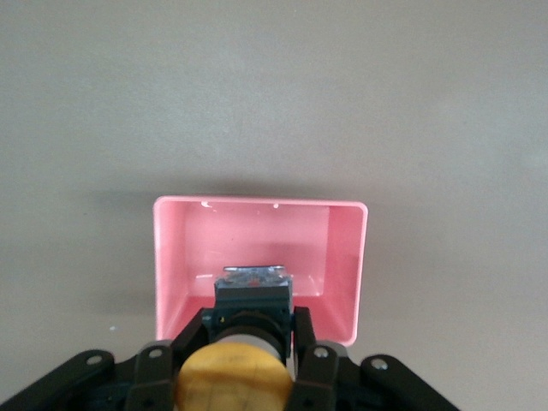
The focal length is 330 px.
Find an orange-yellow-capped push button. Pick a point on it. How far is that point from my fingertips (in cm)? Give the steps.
Where the fingertips would meet: at (254, 327), depth: about 16.4 cm
Orange-yellow-capped push button: at (235, 378), depth: about 9.8 cm
Ahead = object depth - fingertip depth = 9.8 - 16.4 = -6.6 cm
Right of the fingertips: about -0.1 cm
Down from the fingertips: about -0.9 cm
Distance = sqrt(ahead^2 + right^2 + down^2) = sqrt((-6.6)^2 + (-0.1)^2 + (-0.9)^2) = 6.7 cm
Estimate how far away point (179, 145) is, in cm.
27.9
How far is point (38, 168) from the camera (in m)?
0.270
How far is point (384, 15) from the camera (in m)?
0.280
